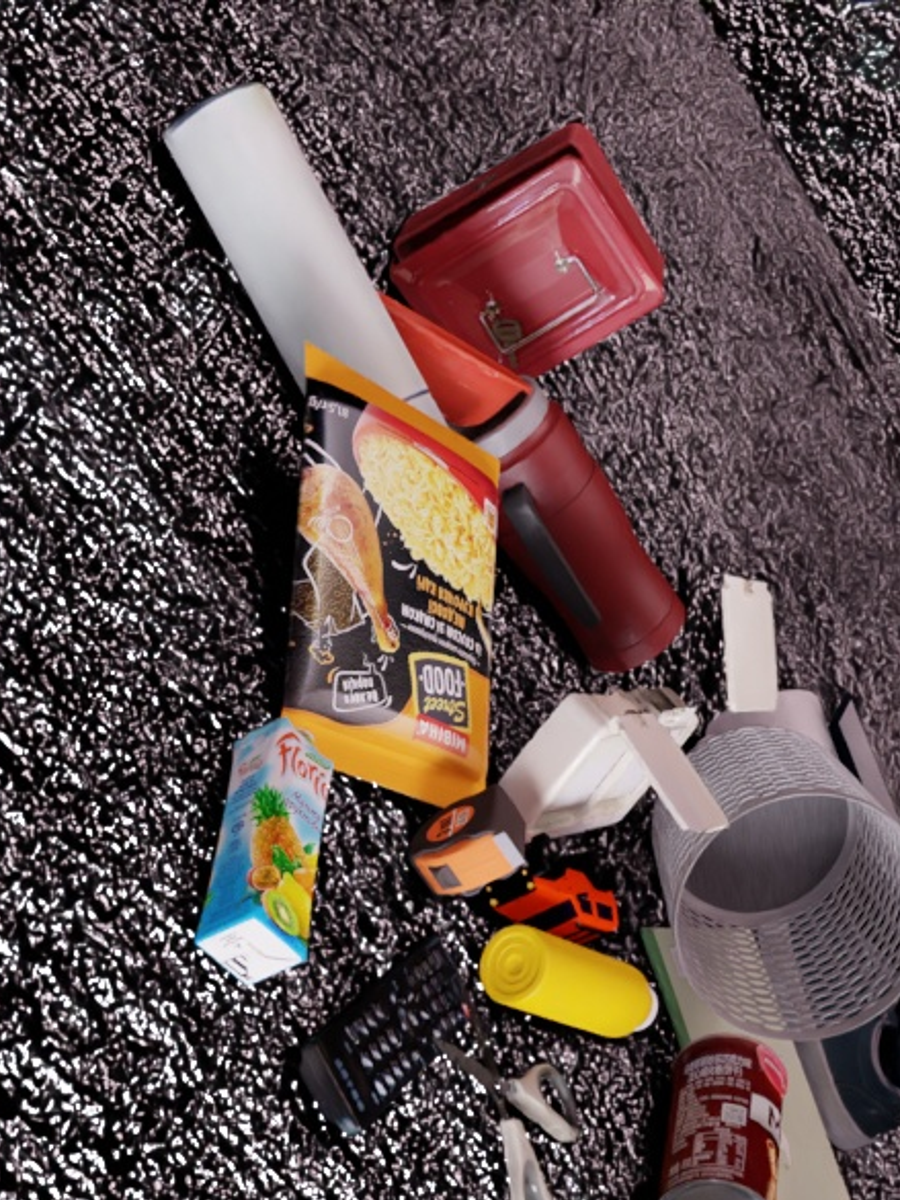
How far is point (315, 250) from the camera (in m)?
1.04
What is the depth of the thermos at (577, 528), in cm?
124.4
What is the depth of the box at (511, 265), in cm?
129.6
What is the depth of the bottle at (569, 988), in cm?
104.6
